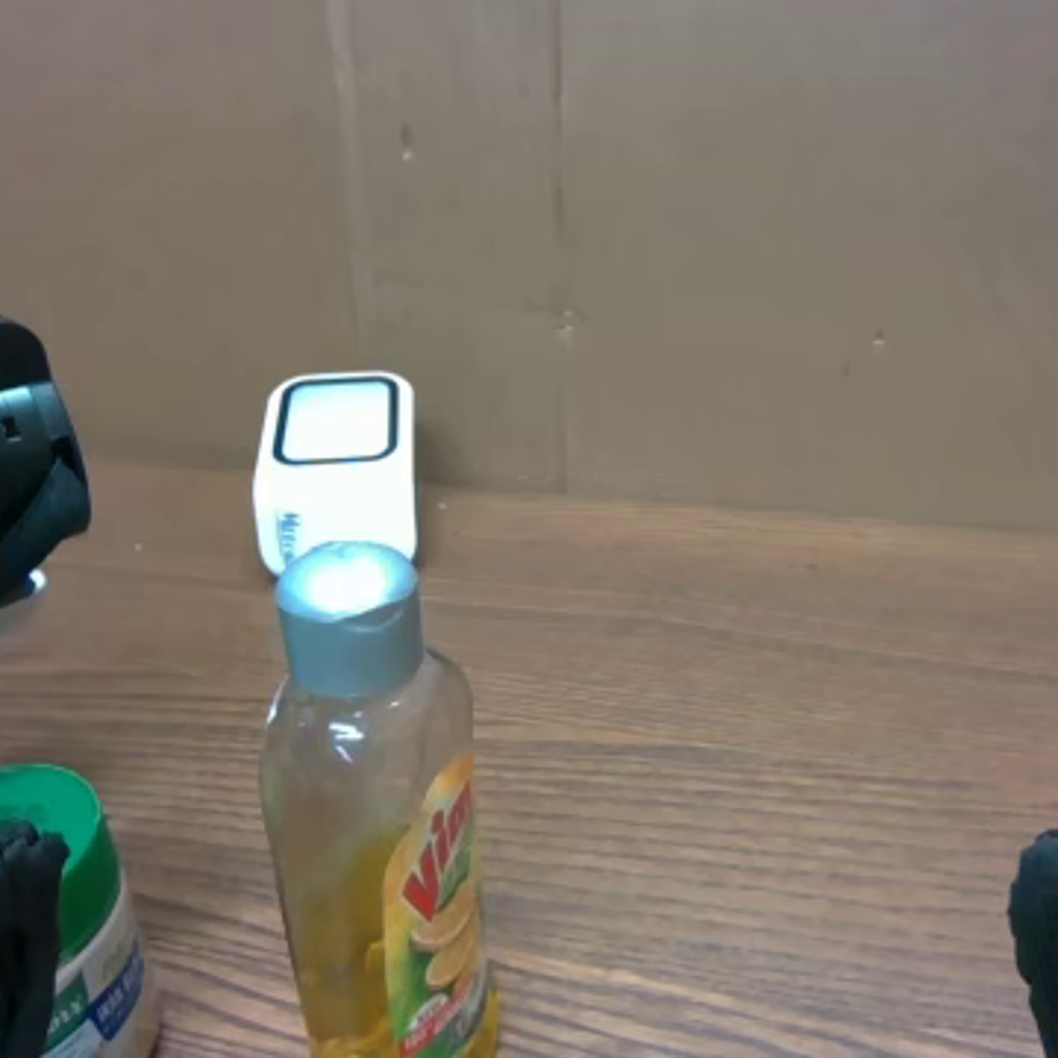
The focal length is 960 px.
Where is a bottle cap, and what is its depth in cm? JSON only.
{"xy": [348, 583], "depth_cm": 20.6}
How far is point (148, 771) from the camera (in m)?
0.402
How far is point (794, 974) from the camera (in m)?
0.304
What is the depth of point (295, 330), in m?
0.670
